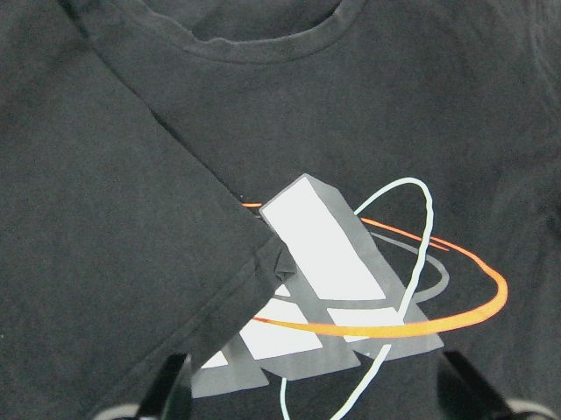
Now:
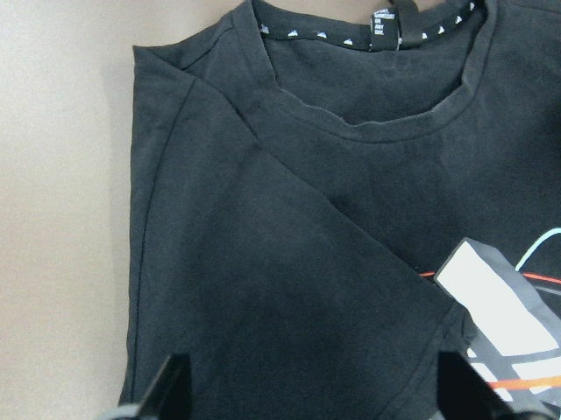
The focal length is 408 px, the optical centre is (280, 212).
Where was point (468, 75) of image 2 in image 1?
[344, 9]
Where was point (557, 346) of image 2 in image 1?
[383, 296]
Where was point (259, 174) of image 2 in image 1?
[81, 74]
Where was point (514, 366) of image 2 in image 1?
[329, 310]
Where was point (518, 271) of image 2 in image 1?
[356, 215]
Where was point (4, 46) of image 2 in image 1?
out of view
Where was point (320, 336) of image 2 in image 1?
[108, 254]
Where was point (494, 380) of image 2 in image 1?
[305, 322]
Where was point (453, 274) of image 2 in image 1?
[282, 208]
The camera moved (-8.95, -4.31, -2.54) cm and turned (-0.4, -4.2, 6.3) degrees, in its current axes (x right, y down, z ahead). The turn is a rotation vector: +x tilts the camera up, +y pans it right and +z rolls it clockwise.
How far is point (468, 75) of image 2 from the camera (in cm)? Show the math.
Same point in image 1: (344, 9)
Lens distortion: small
With the camera's turn undone = (344, 9) rotated by (0.4, 4.2, -6.3) degrees = (352, -5)
Parallax in x = 352 - 468 = -116 px
Pixels from centre = 352 - 280 = 72 px
Depth = (focal length × move right - pixels from centre × move ahead) / parallax = (408 × (-8.95) - 72 × (-2.54)) / (-116) = (-3651.6 - (-182.88)) / (-116) = -3468.72 / (-116) = 29.9 cm
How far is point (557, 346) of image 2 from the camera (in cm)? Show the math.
Same point in image 1: (383, 296)
Lens distortion: small
With the camera's turn undone = (383, 296) rotated by (0.4, 4.2, -6.3) degrees = (424, 281)
Parallax in x = 424 - 557 = -133 px
Pixels from centre = 424 - 280 = 144 px
Depth = (focal length × move right - pixels from centre × move ahead) / parallax = (408 × (-8.95) - 144 × (-2.54)) / (-133) = (-3651.6 - (-365.76)) / (-133) = -3285.84 / (-133) = 24.7 cm
